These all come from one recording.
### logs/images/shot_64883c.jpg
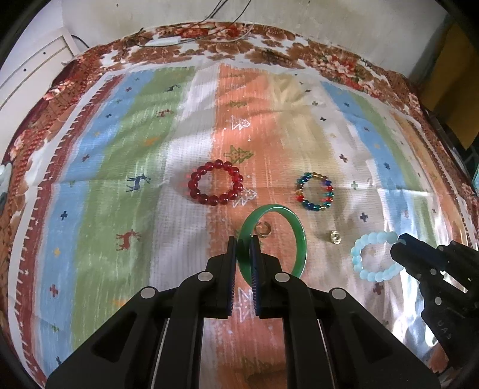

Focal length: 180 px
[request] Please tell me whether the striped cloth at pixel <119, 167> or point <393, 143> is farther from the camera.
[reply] point <393, 143>
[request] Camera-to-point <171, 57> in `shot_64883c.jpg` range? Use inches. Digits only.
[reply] 17.2
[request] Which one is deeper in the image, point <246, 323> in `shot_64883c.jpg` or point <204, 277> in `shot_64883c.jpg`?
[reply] point <246, 323> in `shot_64883c.jpg`
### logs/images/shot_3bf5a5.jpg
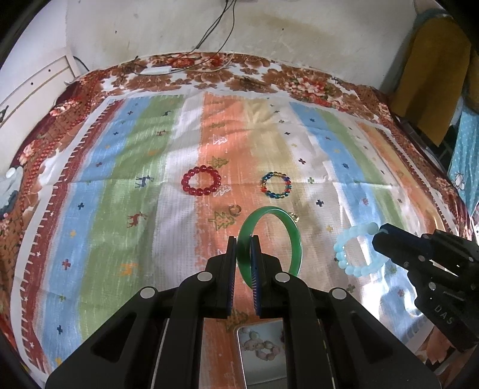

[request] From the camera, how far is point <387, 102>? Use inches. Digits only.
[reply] 31.2
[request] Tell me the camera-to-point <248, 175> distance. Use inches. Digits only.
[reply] 14.0
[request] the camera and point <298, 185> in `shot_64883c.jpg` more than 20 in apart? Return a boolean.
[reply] false
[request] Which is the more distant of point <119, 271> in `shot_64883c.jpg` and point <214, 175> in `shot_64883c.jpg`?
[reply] point <214, 175> in `shot_64883c.jpg`
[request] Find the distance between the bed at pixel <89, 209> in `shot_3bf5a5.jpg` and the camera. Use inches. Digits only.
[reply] 9.7
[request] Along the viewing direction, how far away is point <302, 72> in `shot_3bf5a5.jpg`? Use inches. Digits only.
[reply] 30.7
